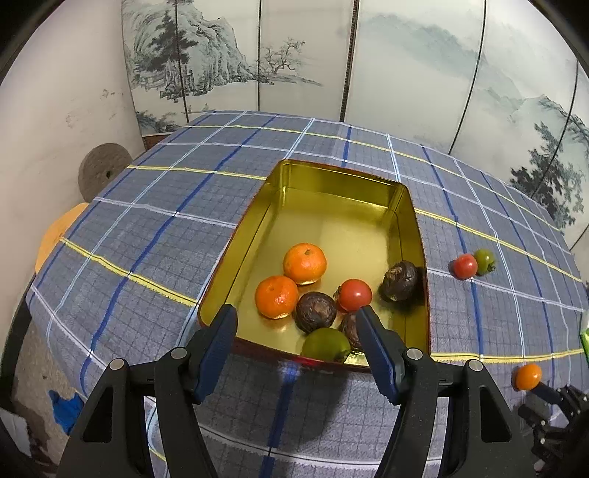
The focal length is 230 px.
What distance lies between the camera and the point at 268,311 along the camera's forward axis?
0.593 ft

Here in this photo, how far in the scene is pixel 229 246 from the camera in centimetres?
18.6

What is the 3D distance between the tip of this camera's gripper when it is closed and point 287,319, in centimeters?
7.3

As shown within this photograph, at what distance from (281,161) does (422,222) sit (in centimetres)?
21.9

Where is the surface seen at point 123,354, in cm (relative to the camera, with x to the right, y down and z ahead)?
(-16.9, 10.4, 15.6)

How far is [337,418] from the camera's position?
0.465 feet

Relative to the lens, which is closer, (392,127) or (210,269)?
(210,269)

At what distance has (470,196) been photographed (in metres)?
0.366

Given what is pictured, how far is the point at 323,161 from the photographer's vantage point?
1.259ft

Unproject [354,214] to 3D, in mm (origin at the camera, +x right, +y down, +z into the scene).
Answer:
(79, -46, 291)

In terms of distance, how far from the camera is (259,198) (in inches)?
9.49

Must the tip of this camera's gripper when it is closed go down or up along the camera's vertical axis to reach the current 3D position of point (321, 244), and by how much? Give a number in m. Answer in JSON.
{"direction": "up", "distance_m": 0.040}

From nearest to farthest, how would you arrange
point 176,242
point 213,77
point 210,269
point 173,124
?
point 210,269, point 176,242, point 213,77, point 173,124

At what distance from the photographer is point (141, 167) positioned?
1.216 ft

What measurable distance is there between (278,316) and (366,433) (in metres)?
0.130

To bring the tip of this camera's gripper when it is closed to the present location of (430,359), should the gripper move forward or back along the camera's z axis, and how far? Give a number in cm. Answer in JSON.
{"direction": "back", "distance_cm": 6.4}

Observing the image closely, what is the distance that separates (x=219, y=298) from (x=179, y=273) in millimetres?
73

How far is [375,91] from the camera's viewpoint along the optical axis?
2.214ft

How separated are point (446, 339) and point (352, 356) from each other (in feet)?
0.356

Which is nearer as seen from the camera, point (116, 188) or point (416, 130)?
point (116, 188)

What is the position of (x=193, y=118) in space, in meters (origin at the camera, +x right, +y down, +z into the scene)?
(-0.623, -0.805, 1.123)

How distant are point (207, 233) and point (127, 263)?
11.5 cm

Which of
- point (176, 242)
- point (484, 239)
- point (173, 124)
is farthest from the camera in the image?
point (173, 124)

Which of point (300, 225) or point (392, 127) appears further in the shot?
point (392, 127)

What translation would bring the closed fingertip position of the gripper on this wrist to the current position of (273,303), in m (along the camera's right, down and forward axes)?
(-0.017, 0.010, 0.049)

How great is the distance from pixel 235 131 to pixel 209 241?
0.350 metres

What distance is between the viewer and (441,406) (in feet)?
0.454
